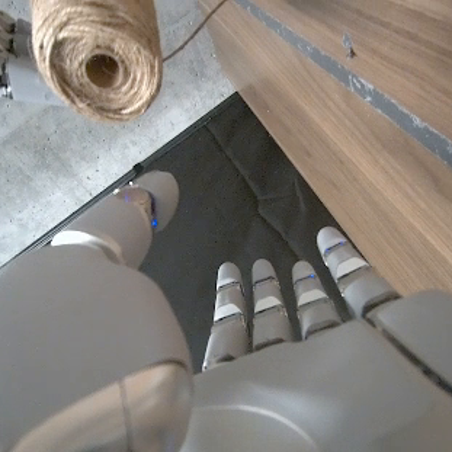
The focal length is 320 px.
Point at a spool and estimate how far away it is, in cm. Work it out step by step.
Location: (95, 35)
Edges: (35, 59), (162, 59)
Apparent span = 162 - 35 = 127 px
Real span ≈ 6.5 cm
Distance from the camera = focal length * real span / apparent span = 320 * 6.5 / 127 = 16.4 cm
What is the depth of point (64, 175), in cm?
94.2
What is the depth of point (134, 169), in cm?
90.8
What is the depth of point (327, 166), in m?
0.460
